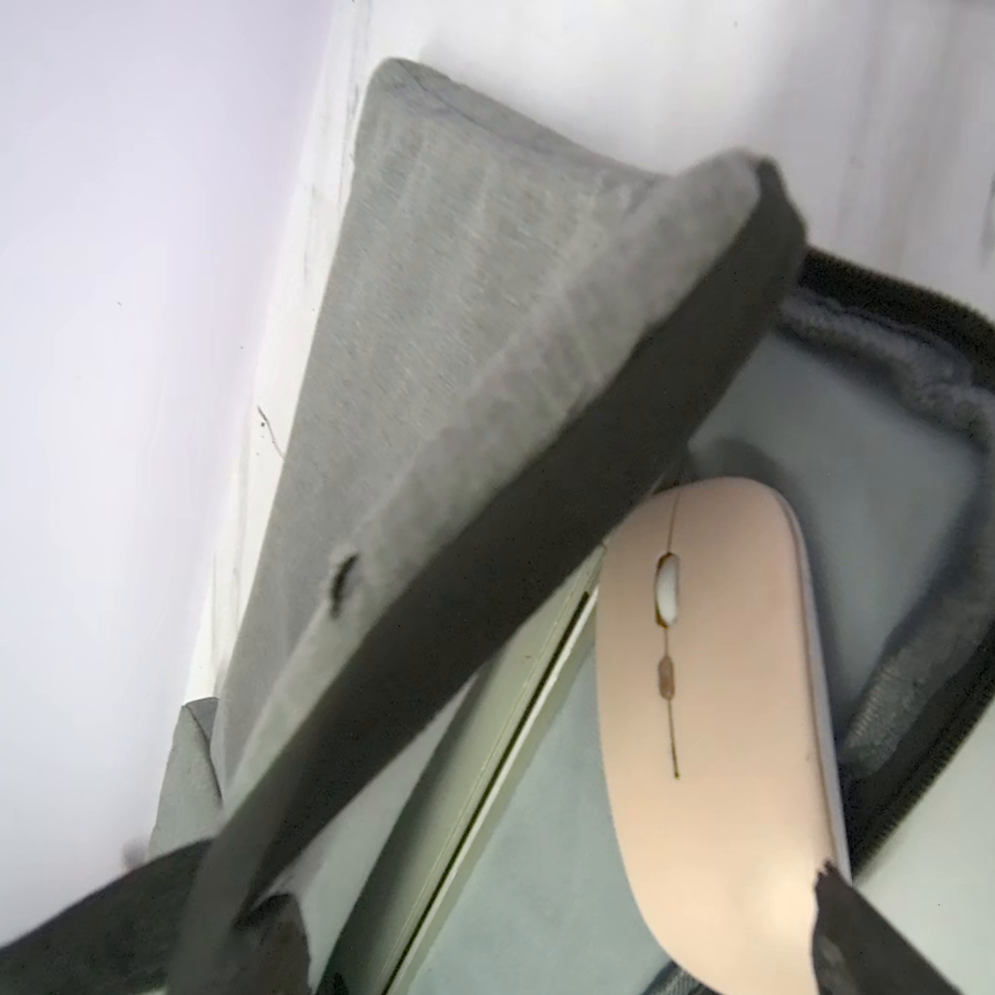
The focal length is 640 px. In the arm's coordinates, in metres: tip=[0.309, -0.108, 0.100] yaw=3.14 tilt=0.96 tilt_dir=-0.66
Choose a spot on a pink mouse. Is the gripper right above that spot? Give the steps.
Pink mouse: pixel (723, 734)
Where the gripper would land: (749, 846)
Offset right in the image ~ -0.006 m
Offset up in the image ~ 0.021 m
Image right, in the arm's axes = (cos(yaw), sin(yaw)) = (cos(3.14), sin(3.14)) = (-1.000, 0.002)
Image up, in the arm's axes = (-sin(yaw), cos(yaw)) = (-0.002, -1.000)
Move = offset right * image right + offset up * image up = -0.006 * (-1.000, 0.002) + 0.021 * (-0.002, -1.000) = (0.006, -0.021) m
Target = tip + move = (0.309, -0.108) + (0.006, -0.021) = (0.315, -0.129) m
Distance to move = sqrt(0.006**2 + (-0.021)**2) = 0.022 m
Lined up (within 0.02 m)? 0.022 >= 0.02, so no
